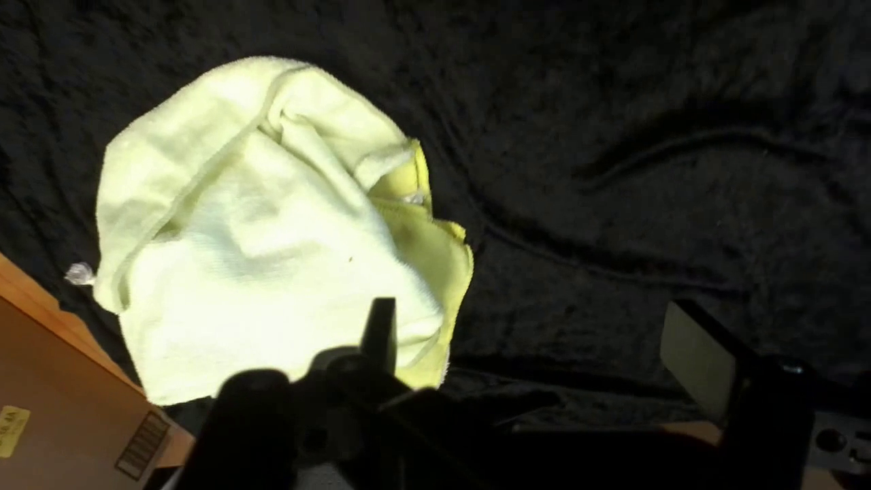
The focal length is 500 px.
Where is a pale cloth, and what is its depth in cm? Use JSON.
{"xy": [251, 265], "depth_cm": 31.6}
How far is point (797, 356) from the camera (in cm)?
44.2
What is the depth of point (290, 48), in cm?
32.7
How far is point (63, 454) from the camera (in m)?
0.55
